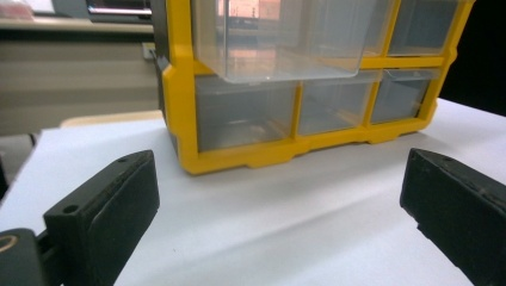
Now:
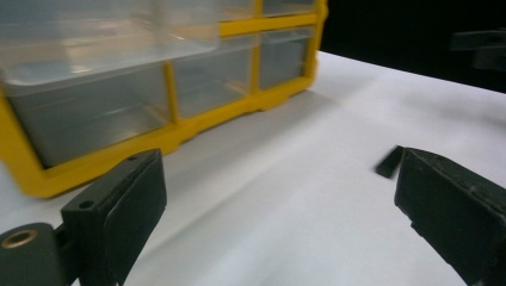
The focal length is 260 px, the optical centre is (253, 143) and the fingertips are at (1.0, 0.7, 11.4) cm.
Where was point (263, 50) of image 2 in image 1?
[381, 87]
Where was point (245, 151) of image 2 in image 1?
[352, 175]
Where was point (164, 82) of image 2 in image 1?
[293, 102]
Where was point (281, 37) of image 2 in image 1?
[402, 76]
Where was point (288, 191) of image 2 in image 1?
[395, 219]
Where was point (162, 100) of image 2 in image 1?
[287, 117]
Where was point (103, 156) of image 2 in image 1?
[233, 153]
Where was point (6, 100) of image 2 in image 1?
[195, 96]
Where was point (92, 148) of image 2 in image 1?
[226, 145]
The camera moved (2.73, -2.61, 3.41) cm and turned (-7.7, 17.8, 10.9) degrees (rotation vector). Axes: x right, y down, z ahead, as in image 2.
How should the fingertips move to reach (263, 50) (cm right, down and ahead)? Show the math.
Same point in image 1: (381, 87)
Lens distortion: small, but the shift is too small to rely on once the turn is undone
Depth by eye ≈ 33.3 cm
Right of the camera = (x - centre x) · depth / focal length = (263 - 253) · 33.3 / 260 = 1.3 cm
Down from the camera = (y - centre y) · depth / focal length = (50 - 143) · 33.3 / 260 = -11.9 cm
From the fingertips = (right, down, depth) - fingertips = (1.3, -11.9, 33.3) - (1.0, 0.7, 11.4) = (0.3, -12.6, 21.9) cm
Is that point where the fingertips would close? no
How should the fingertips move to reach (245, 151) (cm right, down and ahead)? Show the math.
Same point in image 1: (352, 175)
Lens distortion: small
With the camera's turn undone = (352, 175) rotated by (7.7, -17.8, -10.9) degrees = (268, 128)
Parallax in x = 268 - 245 = 23 px
Pixels from centre = 268 - 253 = 15 px
Depth = (focal length · move right - pixels from centre · move ahead) / parallax = (260 · 2.73 - 15 · 3.41) / 23 = (709.8 - 51.15) / 23 = 658.65 / 23 = 28.6 cm
Right of the camera = (x - centre x) · depth / focal length = (245 - 253) · 28.6 / 260 = -0.9 cm
Down from the camera = (y - centre y) · depth / focal length = (151 - 143) · 28.6 / 260 = 0.9 cm
From the fingertips = (right, down, depth) - fingertips = (-0.9, 0.9, 28.6) - (1.0, 0.7, 11.4) = (-1.9, 0.2, 17.2) cm
Is that point where the fingertips would close? no
